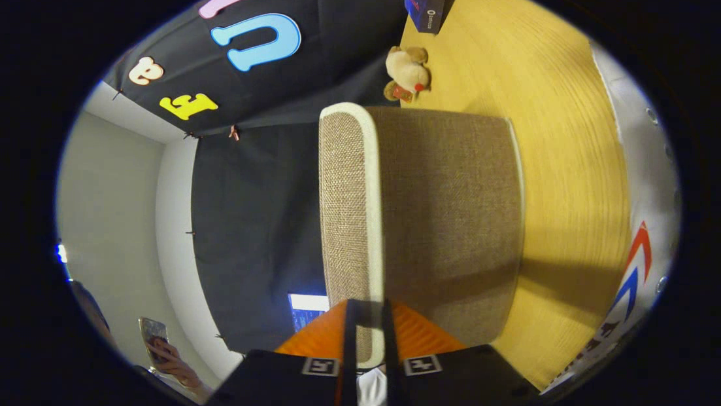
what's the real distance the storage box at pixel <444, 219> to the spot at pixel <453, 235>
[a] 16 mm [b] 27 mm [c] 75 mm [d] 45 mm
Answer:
a
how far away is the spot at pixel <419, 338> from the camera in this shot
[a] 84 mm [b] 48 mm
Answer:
a
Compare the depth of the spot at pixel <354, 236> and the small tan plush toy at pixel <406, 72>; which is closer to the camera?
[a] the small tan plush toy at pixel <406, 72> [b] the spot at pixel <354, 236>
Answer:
b
